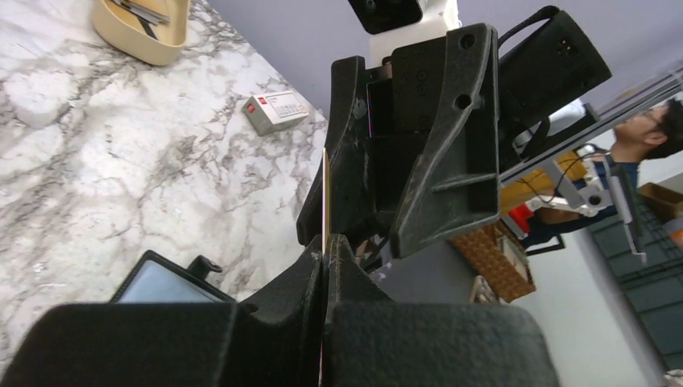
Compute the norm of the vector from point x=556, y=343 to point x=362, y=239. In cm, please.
253.8 cm
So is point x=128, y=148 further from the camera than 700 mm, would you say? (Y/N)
N
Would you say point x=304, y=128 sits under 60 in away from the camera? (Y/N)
Y
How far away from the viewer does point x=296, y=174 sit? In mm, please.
565 mm
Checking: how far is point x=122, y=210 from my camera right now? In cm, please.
33.7 cm
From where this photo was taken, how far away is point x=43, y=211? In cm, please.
28.9 cm
